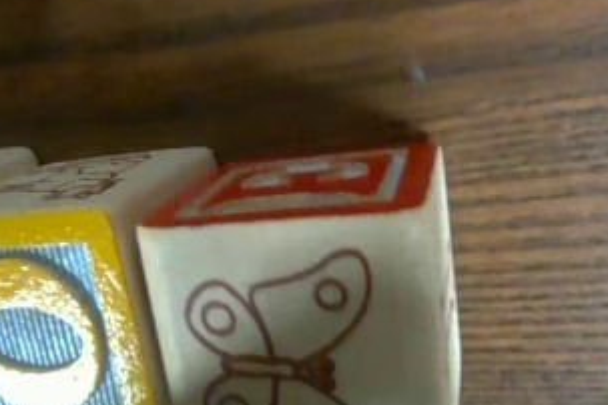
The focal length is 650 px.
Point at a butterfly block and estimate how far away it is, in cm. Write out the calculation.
Position in the image: (299, 251)
Edges: (160, 348), (454, 317)
Size in the image = √((454 − 160)² + (348 − 317)²) = 296 px
Real size ≈ 3.0 cm
Depth = focal length × real size / size in the image = 650 × 3.0 / 296 = 6.6 cm
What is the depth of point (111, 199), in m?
0.071
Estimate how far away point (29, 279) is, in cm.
7.3
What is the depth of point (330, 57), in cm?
8.5
